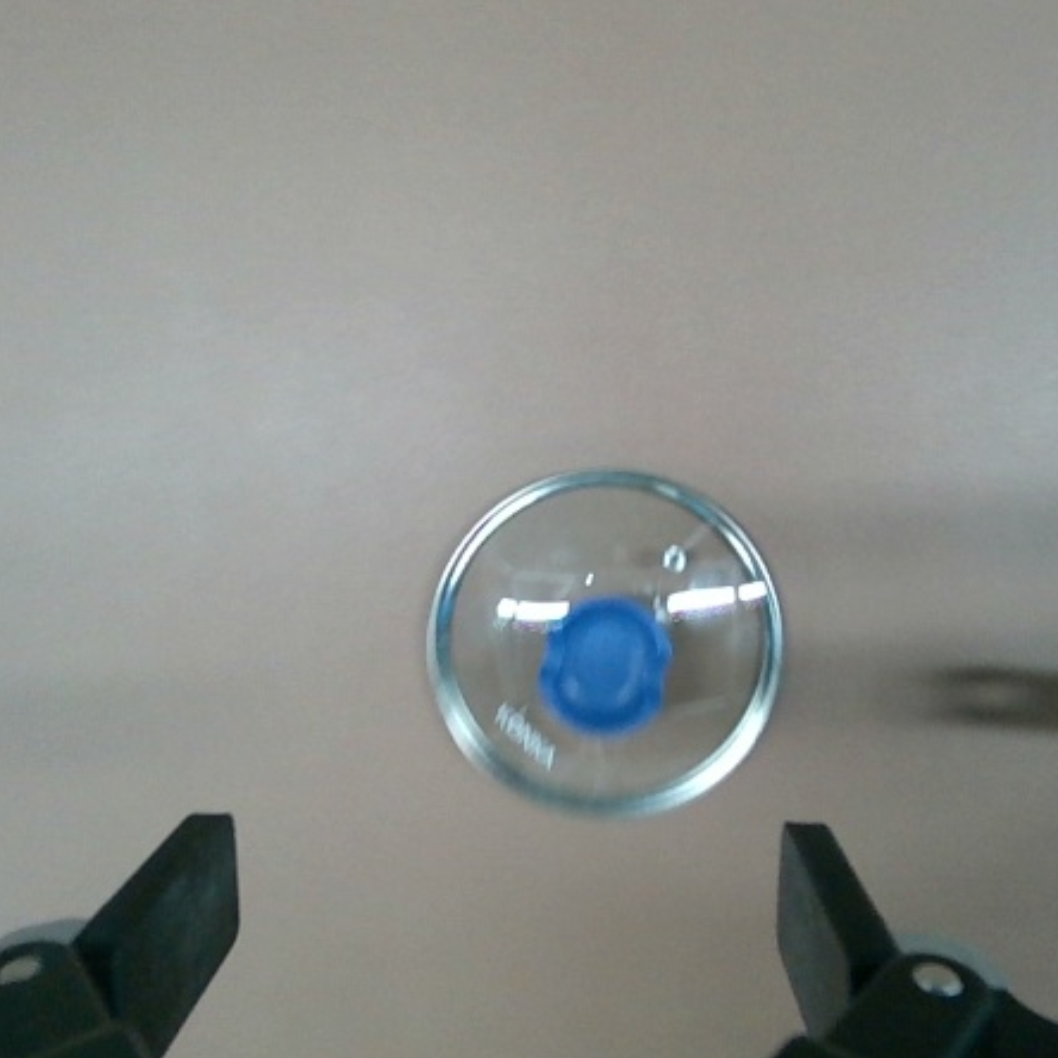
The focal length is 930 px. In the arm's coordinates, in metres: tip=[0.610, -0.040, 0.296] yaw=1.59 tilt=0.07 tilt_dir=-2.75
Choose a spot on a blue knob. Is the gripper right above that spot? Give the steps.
Blue knob: pixel (611, 646)
Spot straight below the gripper: (559, 656)
Gap right in the image ≈ 0.022 m
Gap up in the image ≈ 0.005 m
Image right, in the arm's axes = (cos(yaw), sin(yaw)) = (cos(1.59), sin(1.59)) = (-0.019, 1.000)
Image up, in the arm's axes = (-sin(yaw), cos(yaw)) = (-1.000, -0.019)
Move = gap right · image right + gap up · image up = 0.022 · (-0.019, 1.000) + 0.005 · (-1.000, -0.019) = (-0.005, 0.022) m
Target = tip + move = (0.610, -0.040) + (-0.005, 0.022) = (0.605, -0.018) m
Length of the move = √((-0.005)² + 0.022²) = 0.023 m
Lined up (within 0.02 m)? 0.023 ≥ 0.02, so no
